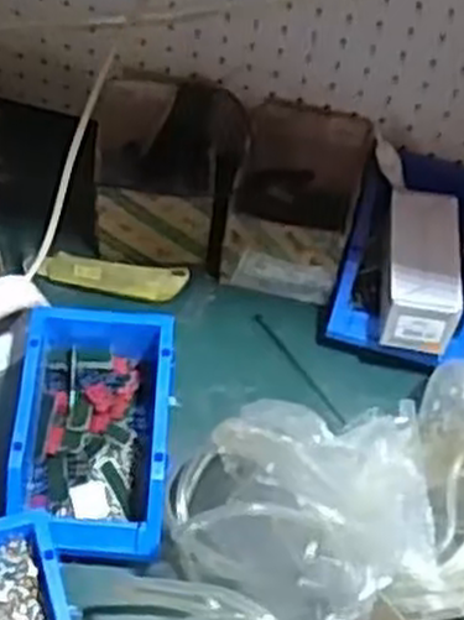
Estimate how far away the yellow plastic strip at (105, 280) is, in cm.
86.8
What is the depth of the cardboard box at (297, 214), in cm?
86.9
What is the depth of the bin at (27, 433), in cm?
74.3
